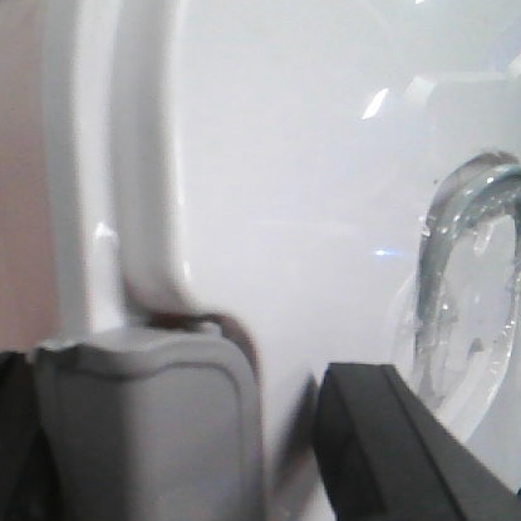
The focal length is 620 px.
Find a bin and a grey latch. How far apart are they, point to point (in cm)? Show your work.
Bin: at (304, 181), depth: about 11.0 cm
Grey latch: at (153, 460), depth: about 8.5 cm
Offset in the image plane: about 4.9 cm
Depth offset = 11.0 - 8.5 = 2.5 cm
Straight-line distance = sqrt(offset in the image plane^2 + depth offset^2) = sqrt(4.9^2 + 2.5^2) = 5.5 cm
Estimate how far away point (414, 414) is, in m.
0.095
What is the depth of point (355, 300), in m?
0.142
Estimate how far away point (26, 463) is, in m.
0.083
